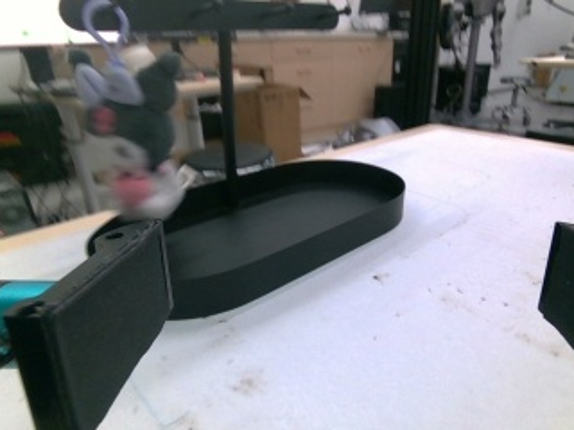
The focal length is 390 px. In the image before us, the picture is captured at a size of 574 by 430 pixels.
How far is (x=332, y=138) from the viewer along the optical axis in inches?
119.27

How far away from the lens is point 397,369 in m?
0.20

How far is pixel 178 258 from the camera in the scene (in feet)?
1.05

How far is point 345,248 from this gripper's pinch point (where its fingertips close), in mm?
207

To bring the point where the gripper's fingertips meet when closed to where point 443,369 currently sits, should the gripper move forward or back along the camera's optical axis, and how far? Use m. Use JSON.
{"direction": "forward", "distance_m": 0.090}

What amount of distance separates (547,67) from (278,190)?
1.86 m

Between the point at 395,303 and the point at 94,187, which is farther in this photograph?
the point at 94,187

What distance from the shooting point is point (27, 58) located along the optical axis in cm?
146.6

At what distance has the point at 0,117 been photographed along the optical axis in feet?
6.95

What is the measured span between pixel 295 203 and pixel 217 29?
0.18m

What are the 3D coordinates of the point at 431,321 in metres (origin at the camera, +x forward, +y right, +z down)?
(0.238, 0.091, 0.067)

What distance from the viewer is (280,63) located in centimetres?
258.3

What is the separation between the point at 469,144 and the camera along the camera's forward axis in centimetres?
62.4

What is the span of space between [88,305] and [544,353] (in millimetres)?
236

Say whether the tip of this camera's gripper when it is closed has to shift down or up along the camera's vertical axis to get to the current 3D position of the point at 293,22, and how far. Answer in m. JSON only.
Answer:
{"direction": "up", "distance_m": 0.183}

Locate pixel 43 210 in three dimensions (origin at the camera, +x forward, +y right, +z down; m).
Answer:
(1.982, -1.180, -0.022)

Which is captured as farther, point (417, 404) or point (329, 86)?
point (329, 86)

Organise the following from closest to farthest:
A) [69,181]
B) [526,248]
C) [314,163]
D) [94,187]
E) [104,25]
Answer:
[104,25], [526,248], [314,163], [94,187], [69,181]

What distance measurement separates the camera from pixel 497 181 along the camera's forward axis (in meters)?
0.46

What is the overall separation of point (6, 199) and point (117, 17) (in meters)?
1.38

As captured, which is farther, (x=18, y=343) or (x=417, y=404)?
(x=417, y=404)

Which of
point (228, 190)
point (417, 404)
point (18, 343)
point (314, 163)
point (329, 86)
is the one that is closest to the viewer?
point (18, 343)

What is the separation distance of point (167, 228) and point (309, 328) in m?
0.19

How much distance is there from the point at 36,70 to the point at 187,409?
1684mm

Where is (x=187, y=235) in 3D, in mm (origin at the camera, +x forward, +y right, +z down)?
(360, -89, 19)

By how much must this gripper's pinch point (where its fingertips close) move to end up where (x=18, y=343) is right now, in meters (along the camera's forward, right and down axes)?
(-0.057, -0.055, 0.010)

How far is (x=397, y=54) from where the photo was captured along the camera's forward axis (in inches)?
129.34
